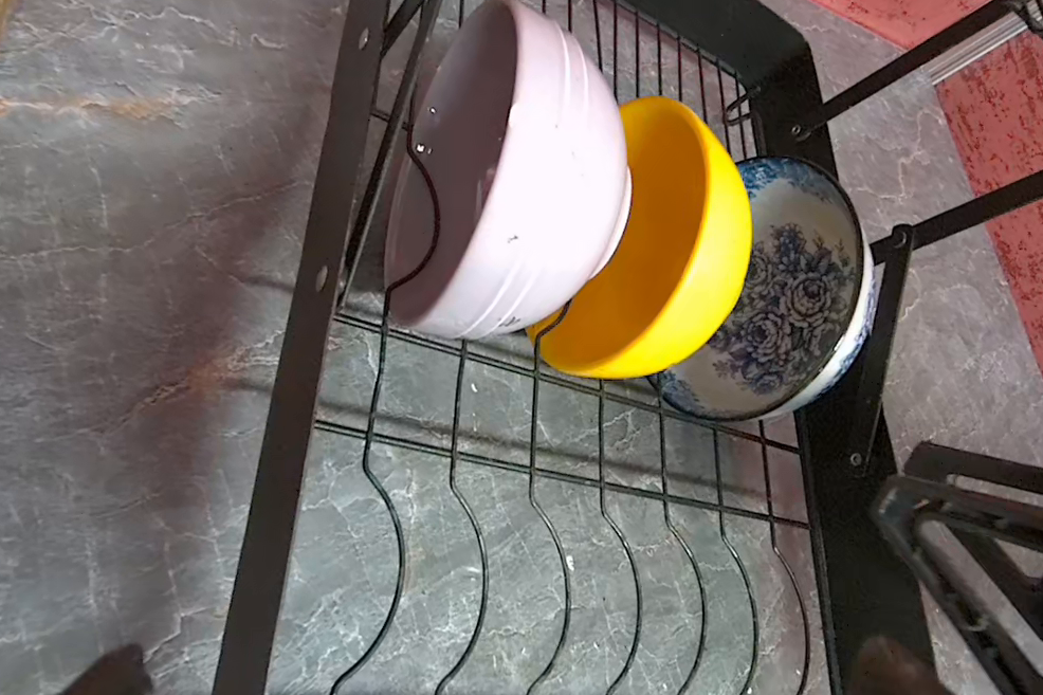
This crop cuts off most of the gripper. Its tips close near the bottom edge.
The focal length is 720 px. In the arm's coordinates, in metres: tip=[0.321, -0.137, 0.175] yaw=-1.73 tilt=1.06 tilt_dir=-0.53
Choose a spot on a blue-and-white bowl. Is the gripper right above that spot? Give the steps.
Blue-and-white bowl: pixel (778, 354)
Where the gripper would land: (268, 689)
Gap right in the image ≈ 0.228 m
Gap up in the image ≈ 0.128 m
Image right, in the arm's axes = (cos(yaw), sin(yaw)) = (cos(-1.73), sin(-1.73)) = (-0.159, -0.987)
Image up, in the arm's axes = (-sin(yaw), cos(yaw)) = (0.987, -0.159)
Move = gap right × image right + gap up × image up = 0.228 × (-0.159, -0.987) + 0.128 × (0.987, -0.159) = (0.090, -0.245) m
New position = tip + move = (0.321, -0.137) + (0.090, -0.245) = (0.411, -0.382) m
Length of the move = √(0.090² + (-0.245)²) = 0.261 m
Lined up (within 0.02 m)? 0.261 ≥ 0.02, so no
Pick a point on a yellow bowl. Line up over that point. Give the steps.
Yellow bowl: pixel (651, 306)
Where the gripper would land: (268, 689)
Gap right in the image ≈ 0.113 m
Gap up in the image ≈ 0.110 m
Image right, in the arm's axes = (cos(yaw), sin(yaw)) = (cos(-1.73), sin(-1.73)) = (-0.159, -0.987)
Image up, in the arm's axes = (-sin(yaw), cos(yaw)) = (0.987, -0.159)
Move = gap right × image right + gap up × image up = 0.113 × (-0.159, -0.987) + 0.110 × (0.987, -0.159) = (0.091, -0.129) m
New position = tip + move = (0.321, -0.137) + (0.091, -0.129) = (0.412, -0.266) m
Length of the move = √(0.091² + (-0.129)²) = 0.158 m
Already lined up (within 0.02 m)? 0.158 ≥ 0.02, so no
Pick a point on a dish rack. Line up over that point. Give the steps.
Dish rack: pixel (531, 694)
Where the gripper would land: (268, 689)
Gap right in the image ≈ 0.118 m
Gap up in the image ≈ -0.004 m
Image right, in the arm's axes = (cos(yaw), sin(yaw)) = (cos(-1.73), sin(-1.73)) = (-0.159, -0.987)
Image up, in the arm's axes = (-sin(yaw), cos(yaw)) = (0.987, -0.159)
Move = gap right × image right + gap up × image up = 0.118 × (-0.159, -0.987) + (-0.004) × (0.987, -0.159) = (-0.023, -0.116) m
New position = tip + move = (0.321, -0.137) + (-0.023, -0.116) = (0.298, -0.253) m
Length of the move = √((-0.023)² + (-0.116)²) = 0.118 m
Already lined up (within 0.02 m)? 0.118 ≥ 0.02, so no
